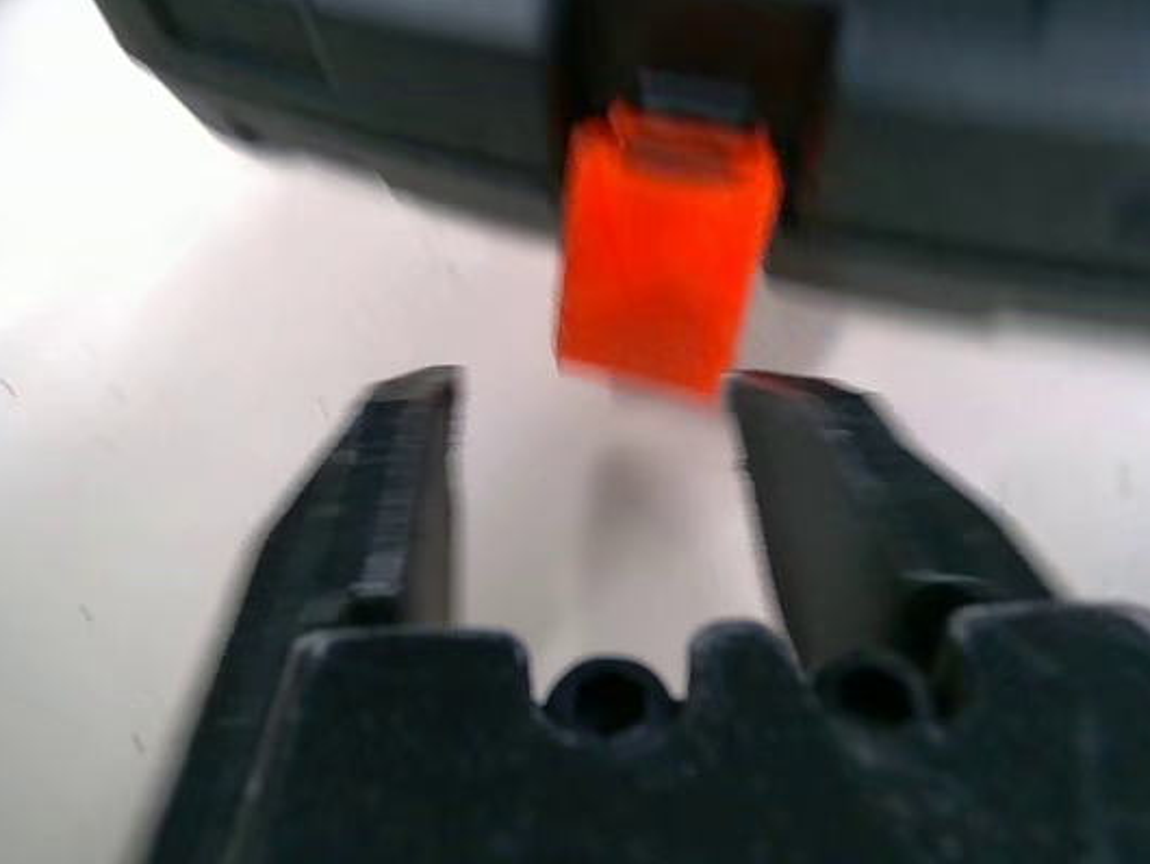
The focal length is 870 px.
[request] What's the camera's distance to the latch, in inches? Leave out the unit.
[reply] 4.5
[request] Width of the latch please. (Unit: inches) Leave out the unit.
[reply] 1.1
